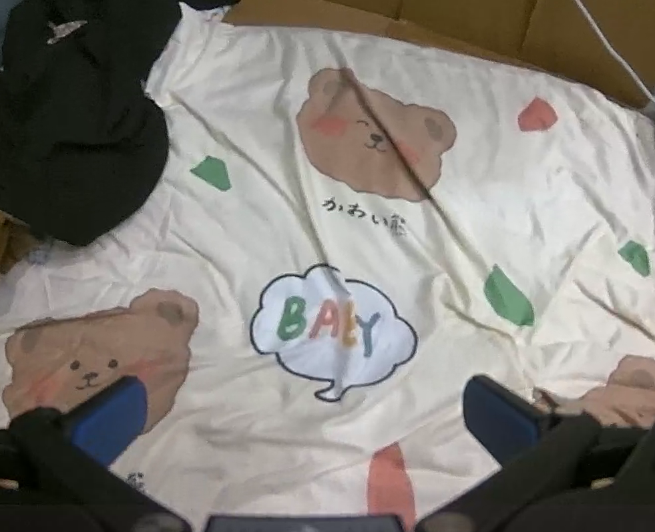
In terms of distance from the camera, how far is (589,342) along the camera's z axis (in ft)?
1.644

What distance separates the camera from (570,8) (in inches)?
23.57

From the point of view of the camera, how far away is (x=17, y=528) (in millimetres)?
52

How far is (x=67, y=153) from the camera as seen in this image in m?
0.513

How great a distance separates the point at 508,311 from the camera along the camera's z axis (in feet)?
1.692

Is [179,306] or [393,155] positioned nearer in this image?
[179,306]

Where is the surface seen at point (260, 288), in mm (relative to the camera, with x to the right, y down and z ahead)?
(-71, 24, 521)

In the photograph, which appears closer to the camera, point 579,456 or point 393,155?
point 579,456

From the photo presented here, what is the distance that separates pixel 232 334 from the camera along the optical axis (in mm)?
495

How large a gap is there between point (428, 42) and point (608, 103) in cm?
30.9

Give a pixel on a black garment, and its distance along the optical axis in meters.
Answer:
(55, 142), 0.507 meters

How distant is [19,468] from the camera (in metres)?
0.081

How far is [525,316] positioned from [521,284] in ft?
0.131

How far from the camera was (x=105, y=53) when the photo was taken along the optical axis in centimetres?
55.3

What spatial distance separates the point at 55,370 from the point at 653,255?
0.738 metres

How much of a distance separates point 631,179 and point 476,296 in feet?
1.092

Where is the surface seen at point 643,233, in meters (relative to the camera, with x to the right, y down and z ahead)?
(0.430, -0.042, 0.567)

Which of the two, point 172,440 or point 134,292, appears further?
point 134,292

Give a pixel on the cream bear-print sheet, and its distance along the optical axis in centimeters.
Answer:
(376,262), 53.8 centimeters
